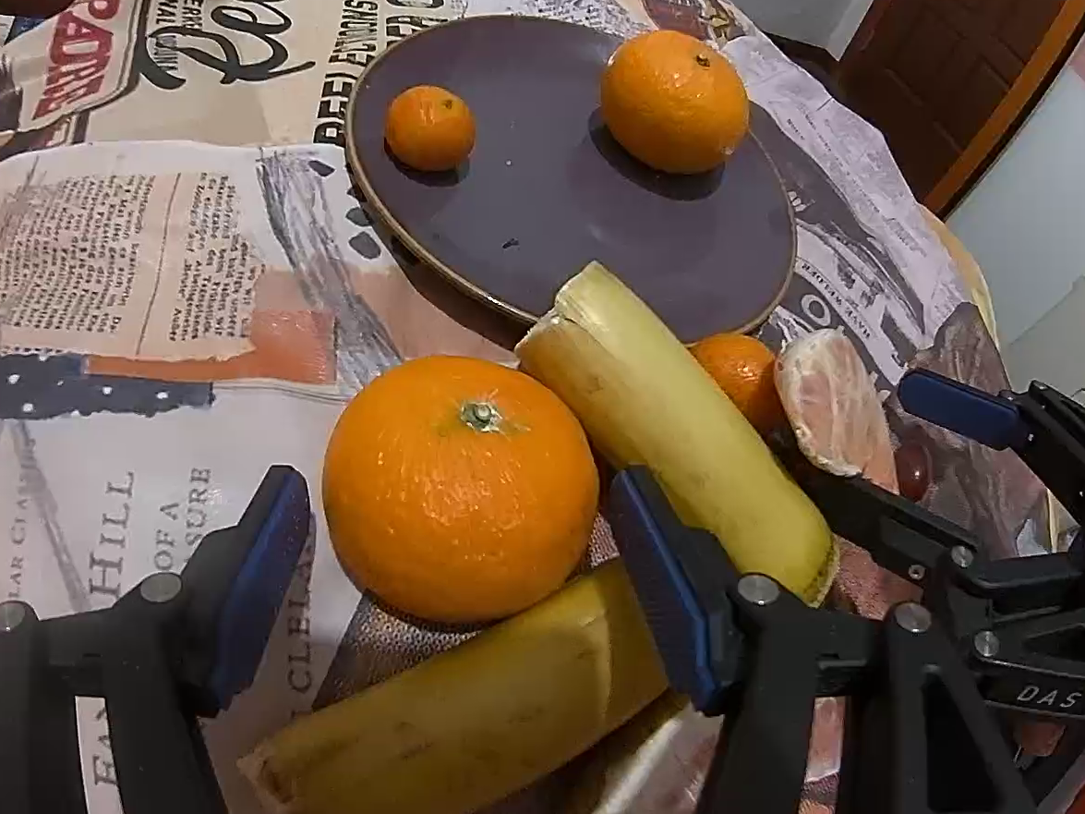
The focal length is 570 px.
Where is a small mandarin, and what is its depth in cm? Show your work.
Location: (429, 128)
Endpoints: (384, 129), (475, 129)
Apparent size = 475 - 384 = 91 px
True size ~ 3.3 cm
Depth = focal length * true size / apparent size = 570 * 3.3 / 91 = 20.7 cm
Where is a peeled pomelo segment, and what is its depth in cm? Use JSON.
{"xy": [826, 406], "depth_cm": 11.8}
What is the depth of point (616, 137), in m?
0.226
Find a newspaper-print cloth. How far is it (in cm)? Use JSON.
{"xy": [92, 290], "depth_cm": 15.5}
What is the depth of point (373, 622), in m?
0.121
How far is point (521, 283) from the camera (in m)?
0.184
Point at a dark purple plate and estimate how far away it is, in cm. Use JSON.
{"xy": [554, 235], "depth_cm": 20.7}
